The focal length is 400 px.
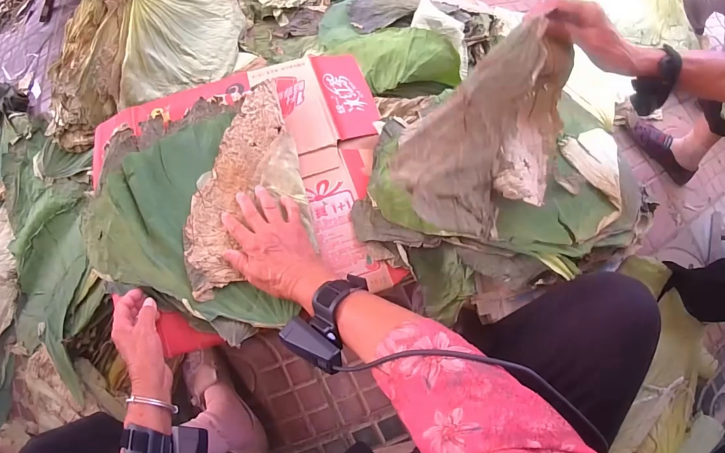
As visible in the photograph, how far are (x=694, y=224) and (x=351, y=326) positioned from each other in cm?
93.6

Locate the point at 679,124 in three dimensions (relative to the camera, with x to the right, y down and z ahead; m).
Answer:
(0.895, -0.278, 0.848)

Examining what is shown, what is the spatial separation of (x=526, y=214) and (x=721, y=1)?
1.133m

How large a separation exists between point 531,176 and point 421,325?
0.207 metres

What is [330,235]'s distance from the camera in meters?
0.521

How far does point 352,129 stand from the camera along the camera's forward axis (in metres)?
0.580

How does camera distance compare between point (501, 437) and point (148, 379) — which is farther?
point (148, 379)

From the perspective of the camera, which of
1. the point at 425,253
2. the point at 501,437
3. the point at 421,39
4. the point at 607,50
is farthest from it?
the point at 421,39

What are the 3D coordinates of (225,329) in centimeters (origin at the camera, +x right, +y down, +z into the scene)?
(-16.1, 12.2, 44.1)

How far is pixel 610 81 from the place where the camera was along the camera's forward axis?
2.731 ft

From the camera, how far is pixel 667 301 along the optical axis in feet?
1.693

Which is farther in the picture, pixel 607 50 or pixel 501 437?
pixel 607 50

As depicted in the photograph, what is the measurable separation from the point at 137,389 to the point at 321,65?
1.761 feet

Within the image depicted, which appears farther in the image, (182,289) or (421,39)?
(421,39)

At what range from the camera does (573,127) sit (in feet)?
1.889

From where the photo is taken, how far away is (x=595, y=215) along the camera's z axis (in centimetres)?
47.0

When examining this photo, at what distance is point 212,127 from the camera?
0.541 meters

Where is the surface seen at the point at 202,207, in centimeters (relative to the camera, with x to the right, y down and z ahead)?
(-21.6, -2.3, 50.9)

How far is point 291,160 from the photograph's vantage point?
531 mm

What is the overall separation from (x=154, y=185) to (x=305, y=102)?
0.256 metres

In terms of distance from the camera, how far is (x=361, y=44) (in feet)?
2.442

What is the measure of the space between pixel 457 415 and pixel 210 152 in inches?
18.02

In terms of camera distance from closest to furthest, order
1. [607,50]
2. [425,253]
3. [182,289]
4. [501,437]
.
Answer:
[501,437] → [607,50] → [182,289] → [425,253]
